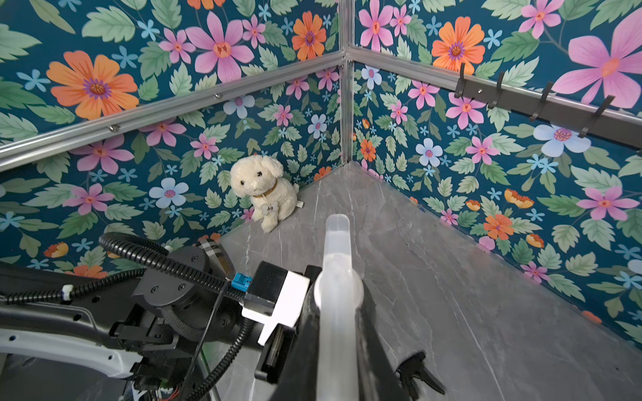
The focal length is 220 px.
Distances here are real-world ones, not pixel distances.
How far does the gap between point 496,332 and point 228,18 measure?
2.957 feet

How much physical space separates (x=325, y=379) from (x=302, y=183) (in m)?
0.874

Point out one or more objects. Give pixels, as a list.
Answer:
- nozzle (337, 264)

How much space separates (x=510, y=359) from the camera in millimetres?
482

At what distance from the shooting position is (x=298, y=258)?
0.667 meters

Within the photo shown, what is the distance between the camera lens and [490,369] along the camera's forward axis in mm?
471

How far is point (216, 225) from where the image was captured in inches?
29.72

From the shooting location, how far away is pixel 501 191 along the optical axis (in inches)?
22.55

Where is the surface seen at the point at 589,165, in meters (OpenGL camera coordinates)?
(0.492, 0.054, -0.428)

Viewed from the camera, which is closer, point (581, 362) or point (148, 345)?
point (148, 345)

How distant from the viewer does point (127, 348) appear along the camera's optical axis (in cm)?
24.7

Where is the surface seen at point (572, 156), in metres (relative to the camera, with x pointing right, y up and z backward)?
(0.472, 0.072, -0.441)

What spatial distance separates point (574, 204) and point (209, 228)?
0.956 metres

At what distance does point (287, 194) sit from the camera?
2.446 ft

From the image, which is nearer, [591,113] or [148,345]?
[148,345]

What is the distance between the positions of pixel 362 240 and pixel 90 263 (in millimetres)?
719

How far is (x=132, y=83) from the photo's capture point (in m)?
0.454

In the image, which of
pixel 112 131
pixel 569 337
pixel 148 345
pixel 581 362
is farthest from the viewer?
pixel 569 337
